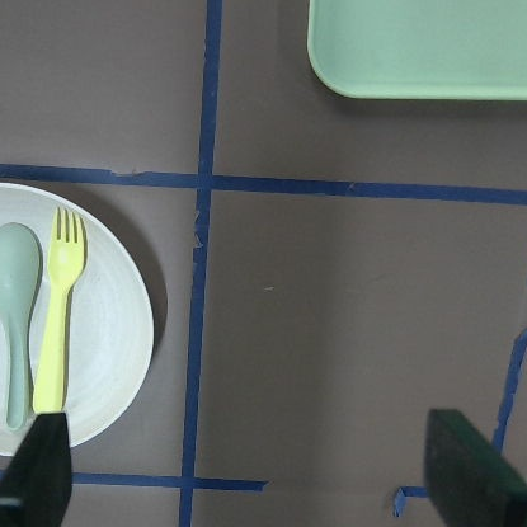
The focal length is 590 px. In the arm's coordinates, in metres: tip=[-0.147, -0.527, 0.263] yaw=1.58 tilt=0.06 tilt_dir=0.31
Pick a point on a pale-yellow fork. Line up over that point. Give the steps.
Pale-yellow fork: at (56, 311)
Going straight down, the gripper lands at: (221, 238)
Gap right in the picture ~ -0.117 m
Gap up in the picture ~ -0.049 m
Picture right, in the arm's axes = (cos(yaw), sin(yaw)) = (cos(1.58), sin(1.58)) = (-0.009, 1.000)
Picture up, in the arm's axes = (-sin(yaw), cos(yaw)) = (-1.000, -0.009)
Move = gap right * picture right + gap up * picture up = -0.117 * (-0.009, 1.000) + (-0.049) * (-1.000, -0.009) = (0.050, -0.117) m
Target = tip + move = (-0.147, -0.527) + (0.050, -0.117) = (-0.097, -0.644) m
Length of the move = sqrt(0.050**2 + (-0.117)**2) = 0.127 m
Lined up before moving (within 0.02 m)? 0.127 >= 0.02, so no
